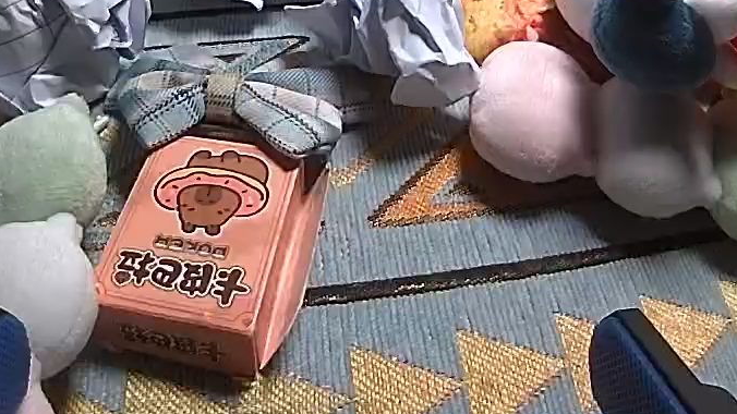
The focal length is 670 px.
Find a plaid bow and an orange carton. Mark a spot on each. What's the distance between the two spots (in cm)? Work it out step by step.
Plaid bow: pixel (162, 97), depth: about 18.0 cm
Orange carton: pixel (200, 279), depth: about 14.5 cm
Difference across the image: about 4.4 cm
Depth difference = 18.0 - 14.5 = 3.5 cm
Distance = sqrt(difference across the image^2 + depth difference^2) = sqrt(4.4^2 + 3.5^2) = 5.6 cm
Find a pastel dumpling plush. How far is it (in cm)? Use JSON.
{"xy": [29, 269], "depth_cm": 12.7}
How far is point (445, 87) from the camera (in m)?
0.189
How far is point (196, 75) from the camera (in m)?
0.195
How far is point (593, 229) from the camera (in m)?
0.180
